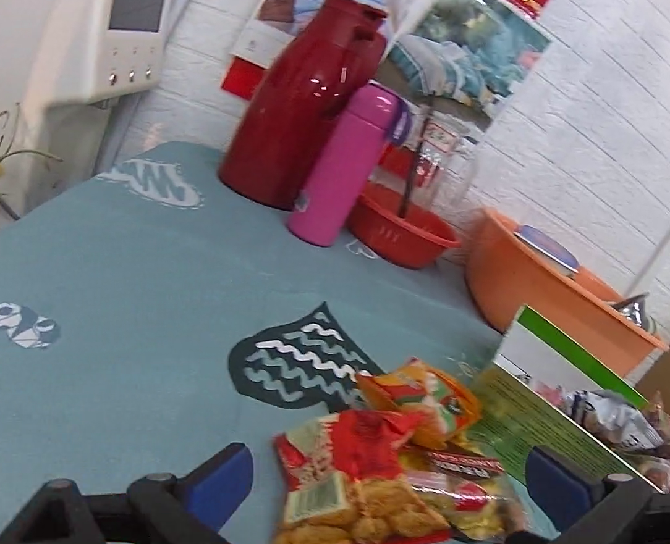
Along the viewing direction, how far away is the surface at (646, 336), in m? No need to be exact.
0.51 m
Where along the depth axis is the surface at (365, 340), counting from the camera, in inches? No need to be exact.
16 in
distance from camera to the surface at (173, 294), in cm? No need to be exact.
33 cm
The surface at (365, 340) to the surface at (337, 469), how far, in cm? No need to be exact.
22 cm
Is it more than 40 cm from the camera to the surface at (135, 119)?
yes
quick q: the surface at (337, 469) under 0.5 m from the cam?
yes
